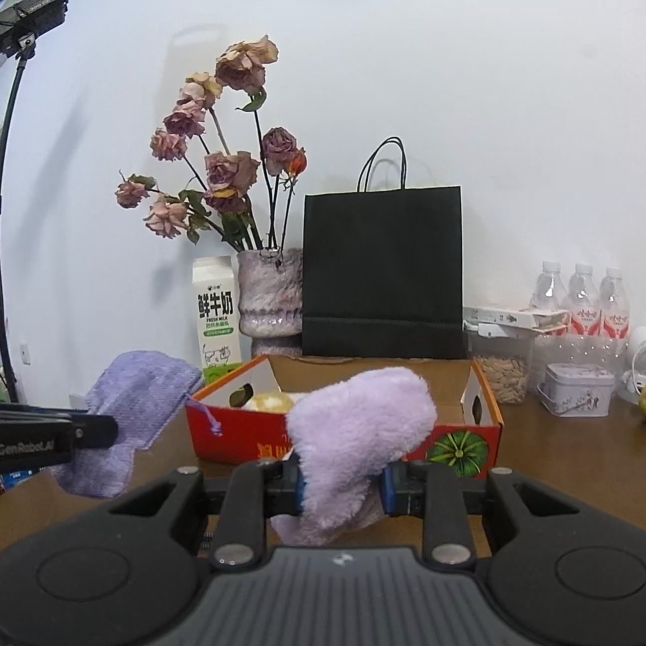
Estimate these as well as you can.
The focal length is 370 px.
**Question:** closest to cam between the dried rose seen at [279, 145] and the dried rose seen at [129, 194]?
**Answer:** The dried rose seen at [279, 145]

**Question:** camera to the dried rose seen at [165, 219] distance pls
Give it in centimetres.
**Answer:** 49.6 cm

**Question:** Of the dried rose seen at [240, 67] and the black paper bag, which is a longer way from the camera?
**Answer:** The black paper bag

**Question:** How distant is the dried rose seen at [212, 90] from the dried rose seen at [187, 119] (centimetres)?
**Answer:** 9.4 cm

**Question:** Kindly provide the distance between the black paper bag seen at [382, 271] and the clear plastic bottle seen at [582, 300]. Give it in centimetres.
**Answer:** 34.9 cm

